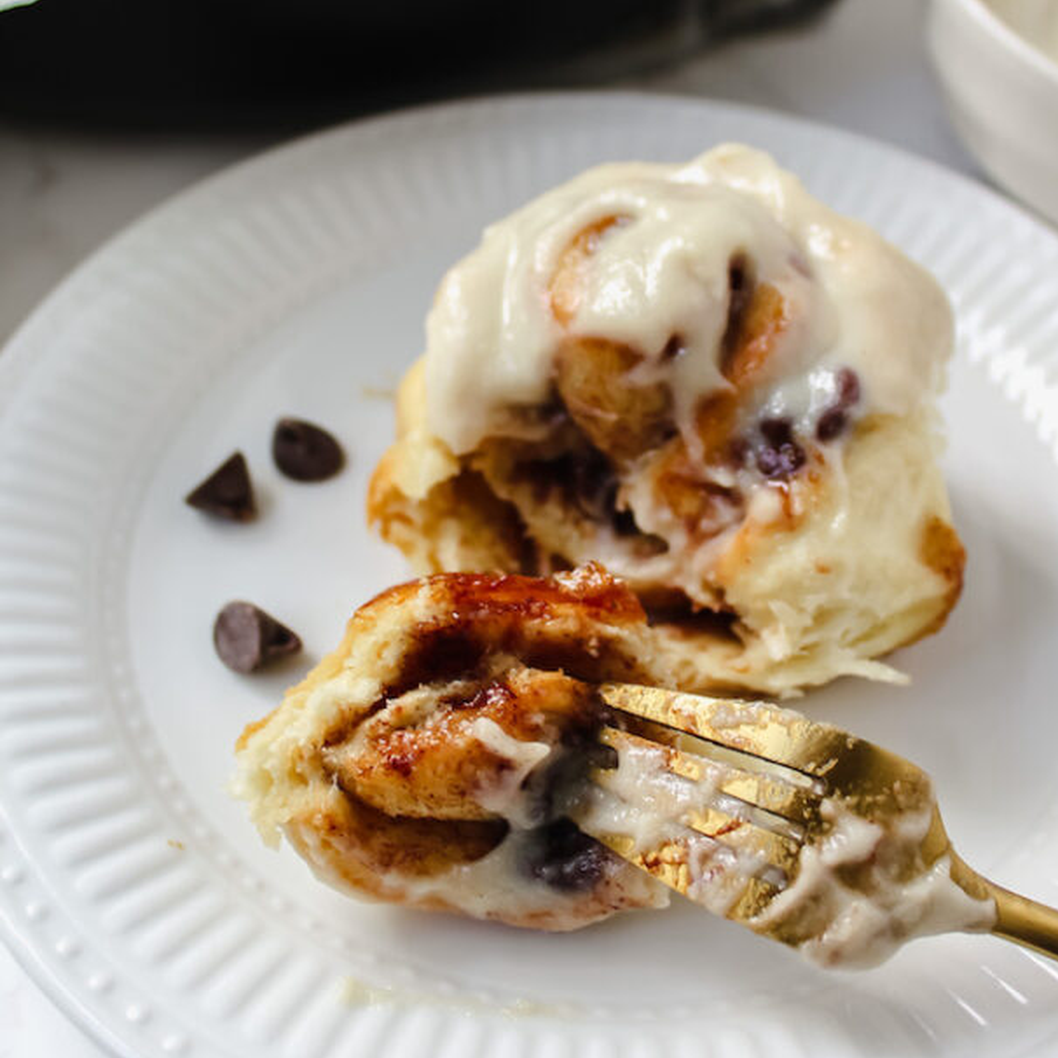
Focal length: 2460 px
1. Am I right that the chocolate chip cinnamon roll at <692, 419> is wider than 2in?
yes
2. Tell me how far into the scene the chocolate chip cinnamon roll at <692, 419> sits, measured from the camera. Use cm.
38.0
